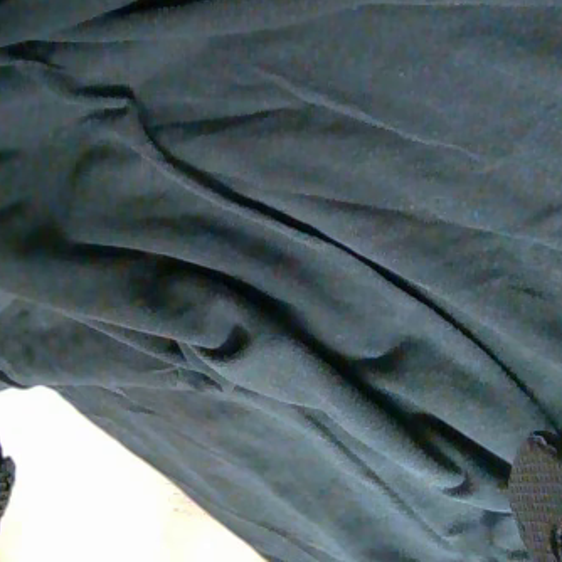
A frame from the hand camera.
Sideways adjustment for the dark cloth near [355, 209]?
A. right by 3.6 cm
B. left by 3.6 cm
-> A
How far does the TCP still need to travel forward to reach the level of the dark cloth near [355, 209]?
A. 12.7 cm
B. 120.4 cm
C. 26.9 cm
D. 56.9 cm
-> A
